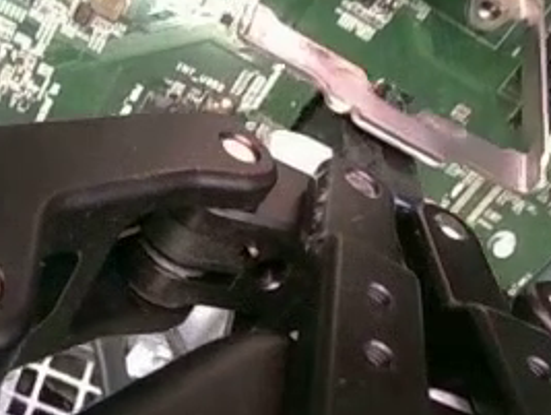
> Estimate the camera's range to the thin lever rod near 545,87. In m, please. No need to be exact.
0.19 metres, roughly.
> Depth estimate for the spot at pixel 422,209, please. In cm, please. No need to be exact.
13 centimetres.
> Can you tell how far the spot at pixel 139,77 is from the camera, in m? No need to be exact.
0.20 metres, roughly.
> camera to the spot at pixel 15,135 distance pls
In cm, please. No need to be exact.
Looks like 9 centimetres.
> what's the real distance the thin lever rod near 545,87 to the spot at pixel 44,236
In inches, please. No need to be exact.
Looks like 5 inches.
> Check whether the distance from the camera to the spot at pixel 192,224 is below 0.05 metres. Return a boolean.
False
